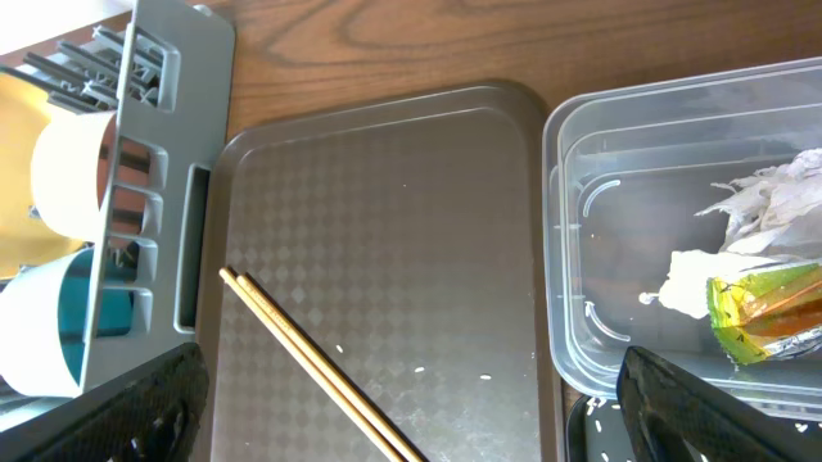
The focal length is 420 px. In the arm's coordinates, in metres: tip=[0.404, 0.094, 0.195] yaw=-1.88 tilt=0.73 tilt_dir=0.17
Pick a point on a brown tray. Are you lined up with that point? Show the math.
Brown tray: at (375, 216)
Going straight down, the gripper lands at: (522, 339)
Error right in the image ≈ -0.109 m
Error up in the image ≈ 0.092 m
Image right, in the arm's axes = (cos(yaw), sin(yaw)) = (cos(-1.88), sin(-1.88)) = (-0.304, -0.953)
Image up, in the arm's axes = (-sin(yaw), cos(yaw)) = (0.953, -0.304)
Move = error right × image right + error up × image up = -0.109 × (-0.304, -0.953) + 0.092 × (0.953, -0.304) = (0.121, 0.076) m
Target = tip + move = (0.404, 0.094) + (0.121, 0.076) = (0.525, 0.170) m
Length of the move = √(0.121² + 0.076²) = 0.143 m
Lined up (within 0.02 m)? 0.143 ≥ 0.02, so no
